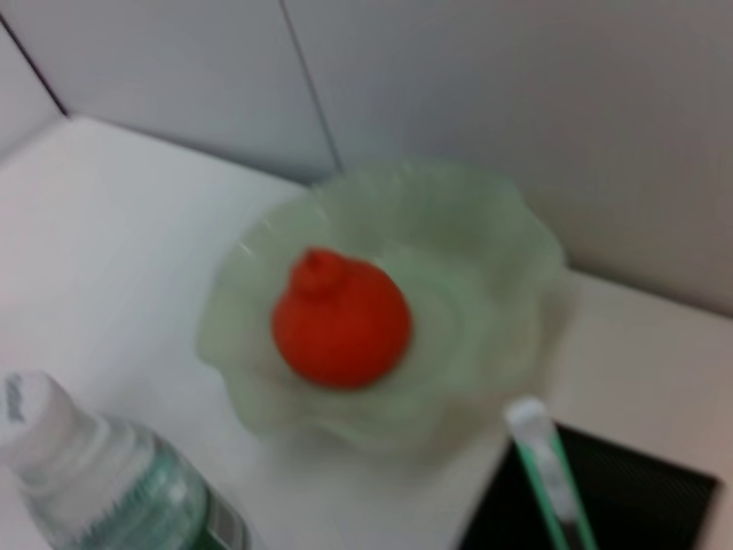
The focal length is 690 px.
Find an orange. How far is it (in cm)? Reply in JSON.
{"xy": [341, 319], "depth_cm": 38.9}
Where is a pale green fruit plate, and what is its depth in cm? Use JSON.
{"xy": [481, 265], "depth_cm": 44.8}
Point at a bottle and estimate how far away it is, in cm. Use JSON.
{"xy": [81, 480], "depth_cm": 25.8}
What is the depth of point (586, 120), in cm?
37.3
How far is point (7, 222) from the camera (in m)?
0.65
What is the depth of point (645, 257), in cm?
42.0
